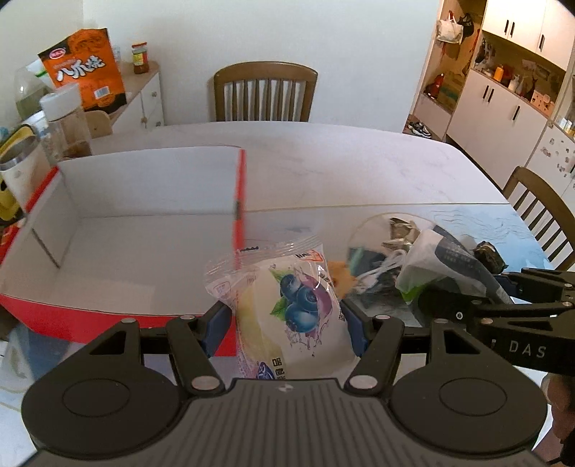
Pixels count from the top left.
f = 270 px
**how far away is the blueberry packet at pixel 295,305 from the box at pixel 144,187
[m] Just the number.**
0.296

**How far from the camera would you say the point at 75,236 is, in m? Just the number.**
0.316

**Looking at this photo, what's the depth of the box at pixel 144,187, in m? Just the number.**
0.322

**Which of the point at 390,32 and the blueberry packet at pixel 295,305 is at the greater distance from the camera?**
point at 390,32

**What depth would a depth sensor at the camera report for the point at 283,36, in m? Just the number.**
0.901

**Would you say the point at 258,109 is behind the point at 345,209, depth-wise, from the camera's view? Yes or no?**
Yes.

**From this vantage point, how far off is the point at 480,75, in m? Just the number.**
1.626

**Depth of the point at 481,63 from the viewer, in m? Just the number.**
1.630

